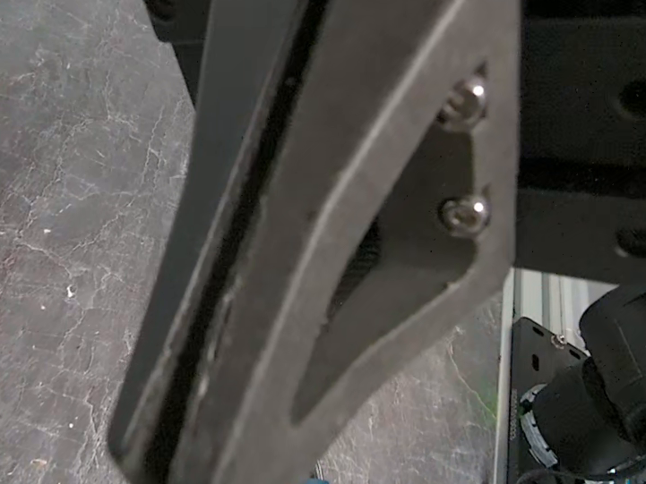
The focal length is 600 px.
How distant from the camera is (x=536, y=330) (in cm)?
54.5

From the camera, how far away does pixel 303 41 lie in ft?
0.279

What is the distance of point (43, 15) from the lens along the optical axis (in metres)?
0.508

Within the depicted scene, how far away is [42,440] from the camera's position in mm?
305

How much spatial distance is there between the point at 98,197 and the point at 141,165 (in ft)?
0.170

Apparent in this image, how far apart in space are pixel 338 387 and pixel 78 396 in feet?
0.950

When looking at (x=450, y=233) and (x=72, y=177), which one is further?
(x=72, y=177)

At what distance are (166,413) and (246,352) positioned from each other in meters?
0.012

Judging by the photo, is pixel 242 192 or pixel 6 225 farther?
pixel 6 225

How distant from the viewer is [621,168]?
11.1 centimetres

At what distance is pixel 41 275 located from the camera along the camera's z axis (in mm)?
359

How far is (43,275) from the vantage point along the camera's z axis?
0.360 m

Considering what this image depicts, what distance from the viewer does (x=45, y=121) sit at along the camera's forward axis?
0.436 metres

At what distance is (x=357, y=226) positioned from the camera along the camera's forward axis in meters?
0.076

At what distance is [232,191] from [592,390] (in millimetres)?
408

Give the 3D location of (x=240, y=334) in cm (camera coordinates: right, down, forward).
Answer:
(-1.0, 1.0, 6.8)

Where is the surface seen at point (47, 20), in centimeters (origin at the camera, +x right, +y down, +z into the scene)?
(-25.3, -19.1, 50.7)

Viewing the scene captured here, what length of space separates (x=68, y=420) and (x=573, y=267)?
0.286 metres

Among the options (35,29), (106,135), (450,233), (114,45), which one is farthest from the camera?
(114,45)

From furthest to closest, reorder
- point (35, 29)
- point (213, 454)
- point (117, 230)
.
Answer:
point (35, 29) > point (117, 230) > point (213, 454)

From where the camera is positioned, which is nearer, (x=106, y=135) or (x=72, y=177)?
(x=72, y=177)

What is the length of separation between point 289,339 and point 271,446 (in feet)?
0.041

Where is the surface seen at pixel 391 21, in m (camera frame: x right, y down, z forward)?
(0.008, -0.027, 0.078)
